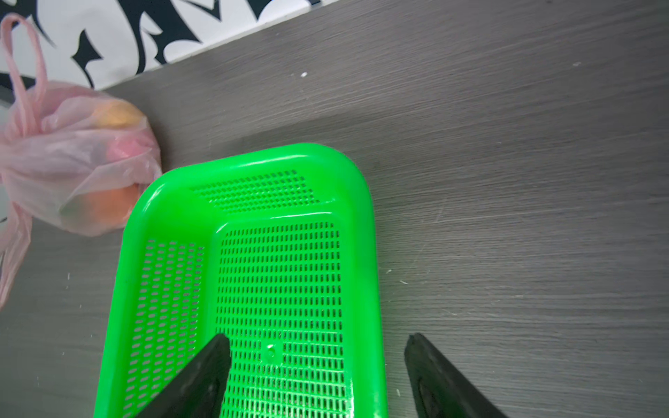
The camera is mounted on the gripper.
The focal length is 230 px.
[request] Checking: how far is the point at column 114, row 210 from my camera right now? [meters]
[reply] 0.348 m.
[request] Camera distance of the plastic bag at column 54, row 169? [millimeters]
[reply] 313 mm.
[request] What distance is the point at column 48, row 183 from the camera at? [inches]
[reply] 12.1 in.
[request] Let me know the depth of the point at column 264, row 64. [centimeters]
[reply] 39.2 cm.
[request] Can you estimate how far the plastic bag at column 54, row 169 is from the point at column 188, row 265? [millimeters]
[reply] 220 mm.
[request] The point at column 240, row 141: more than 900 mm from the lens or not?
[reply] No.
